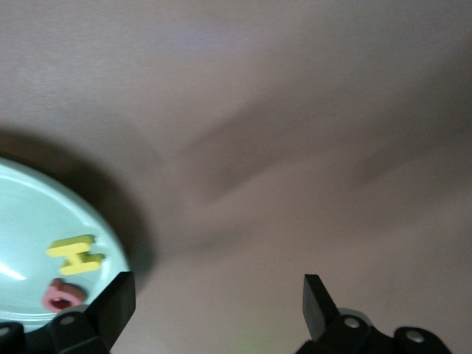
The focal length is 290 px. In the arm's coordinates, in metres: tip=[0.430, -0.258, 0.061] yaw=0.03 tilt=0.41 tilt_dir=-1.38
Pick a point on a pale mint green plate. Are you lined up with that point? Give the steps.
Pale mint green plate: at (41, 213)
Going straight down, the gripper lands at: (218, 218)
Error right in the picture ~ -0.129 m
Error up in the picture ~ 0.015 m
Picture right, in the arm's axes = (cos(yaw), sin(yaw)) = (cos(0.03), sin(0.03)) = (1.000, 0.030)
Picture up, in the arm's axes = (-sin(yaw), cos(yaw)) = (-0.030, 1.000)
Move = error right * picture right + error up * picture up = -0.129 * (1.000, 0.030) + 0.015 * (-0.030, 1.000) = (-0.129, 0.011) m
New position = tip + move = (0.430, -0.258) + (-0.129, 0.011) = (0.301, -0.247) m
Length of the move = sqrt((-0.129)**2 + 0.011**2) = 0.129 m
Lined up (within 0.02 m)? 0.129 >= 0.02, so no
